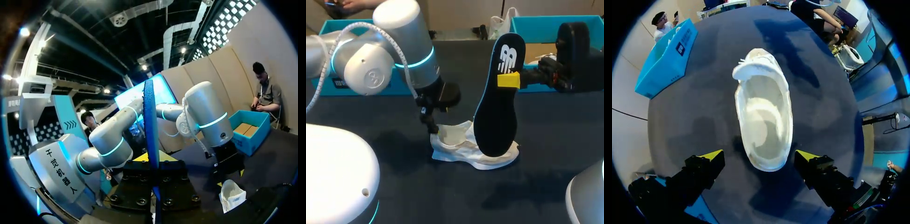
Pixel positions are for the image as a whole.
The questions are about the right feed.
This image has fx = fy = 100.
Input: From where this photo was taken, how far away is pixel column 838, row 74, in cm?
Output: ~27.0 centimetres
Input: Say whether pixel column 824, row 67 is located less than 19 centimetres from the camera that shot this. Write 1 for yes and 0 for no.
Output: 0
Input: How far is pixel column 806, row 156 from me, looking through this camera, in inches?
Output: ~3.1 inches
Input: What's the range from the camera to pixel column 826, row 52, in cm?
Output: ~29.3 centimetres
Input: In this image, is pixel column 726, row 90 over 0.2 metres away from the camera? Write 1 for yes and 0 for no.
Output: 1
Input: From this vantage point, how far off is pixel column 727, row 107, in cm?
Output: ~25.1 centimetres
